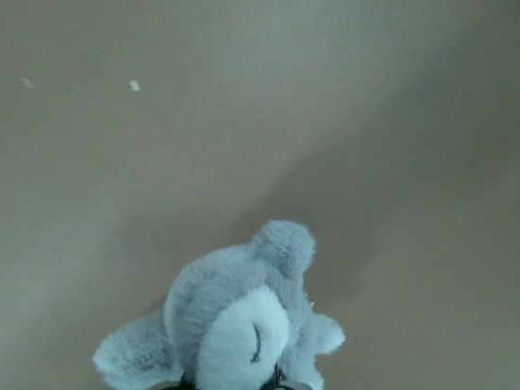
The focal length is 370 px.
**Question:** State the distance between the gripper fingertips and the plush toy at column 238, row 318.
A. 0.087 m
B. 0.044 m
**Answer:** B. 0.044 m

